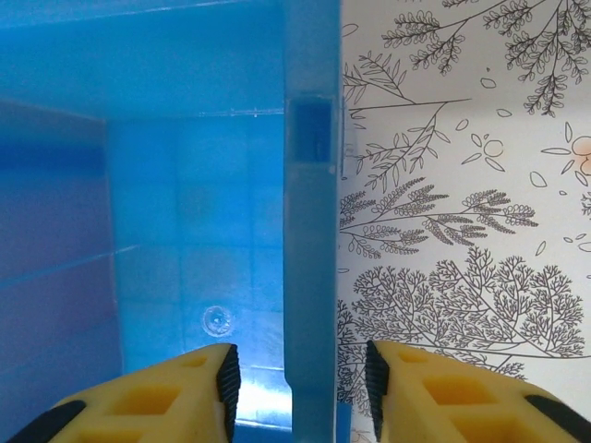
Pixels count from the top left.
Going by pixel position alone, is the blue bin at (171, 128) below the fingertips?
no
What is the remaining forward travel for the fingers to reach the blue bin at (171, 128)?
~12.5 cm
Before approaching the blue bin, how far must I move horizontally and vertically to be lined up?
6.8 cm to the left, 3.6 cm up
